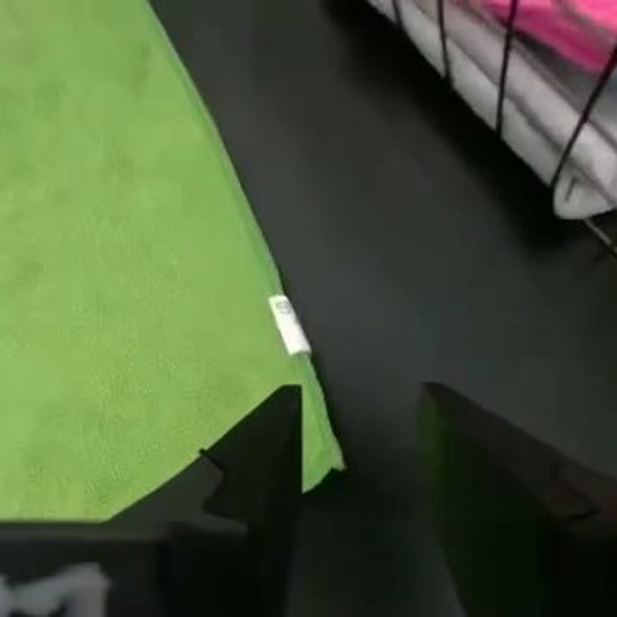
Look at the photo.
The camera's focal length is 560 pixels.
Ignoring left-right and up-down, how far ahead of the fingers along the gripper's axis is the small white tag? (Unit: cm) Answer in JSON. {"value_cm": 9.2}
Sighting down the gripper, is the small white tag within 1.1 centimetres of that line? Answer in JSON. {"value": false}
